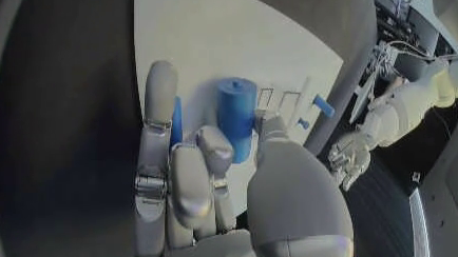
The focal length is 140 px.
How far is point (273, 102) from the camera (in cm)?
17.6
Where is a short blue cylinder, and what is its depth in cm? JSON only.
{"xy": [235, 97], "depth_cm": 10.4}
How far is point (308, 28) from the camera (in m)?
0.14
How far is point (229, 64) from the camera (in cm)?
11.0
